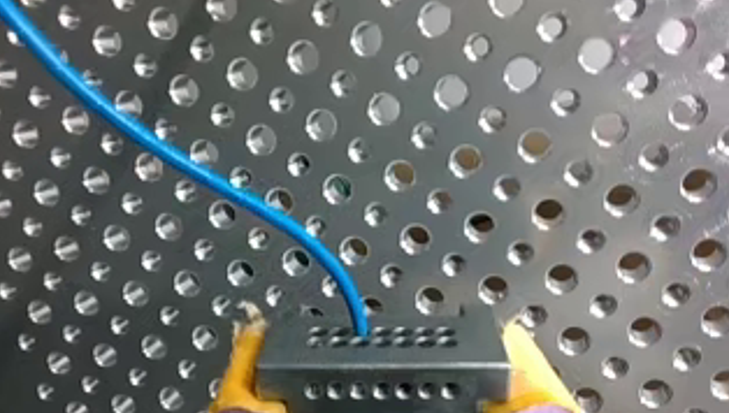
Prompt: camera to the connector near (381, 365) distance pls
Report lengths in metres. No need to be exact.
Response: 0.11 m

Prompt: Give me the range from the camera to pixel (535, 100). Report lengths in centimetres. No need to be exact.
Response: 20 cm

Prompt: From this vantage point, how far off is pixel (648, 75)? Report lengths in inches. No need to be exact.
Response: 8 in

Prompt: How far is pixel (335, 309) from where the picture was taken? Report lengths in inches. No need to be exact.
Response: 9 in

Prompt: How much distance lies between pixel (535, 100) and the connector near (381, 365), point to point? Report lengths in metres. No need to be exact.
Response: 0.11 m

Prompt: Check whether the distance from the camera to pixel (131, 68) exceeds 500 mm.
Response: nope

